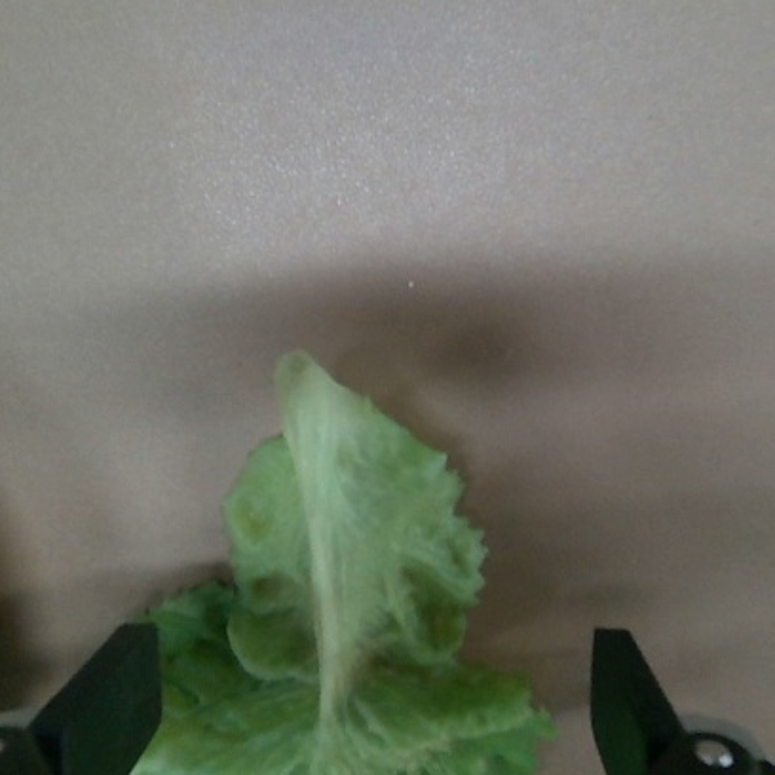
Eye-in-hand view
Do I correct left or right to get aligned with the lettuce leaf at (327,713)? left
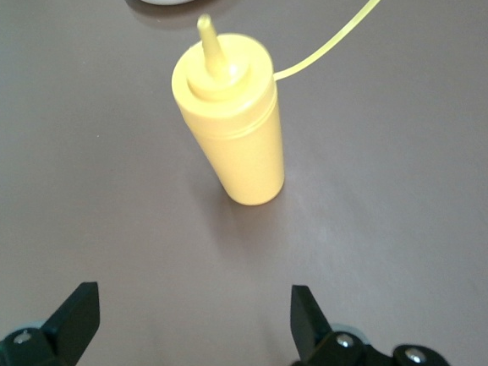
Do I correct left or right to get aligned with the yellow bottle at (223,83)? right
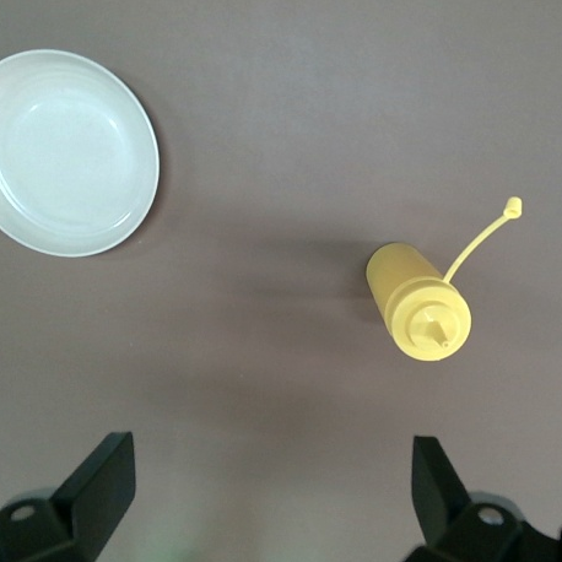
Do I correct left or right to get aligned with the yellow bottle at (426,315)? right
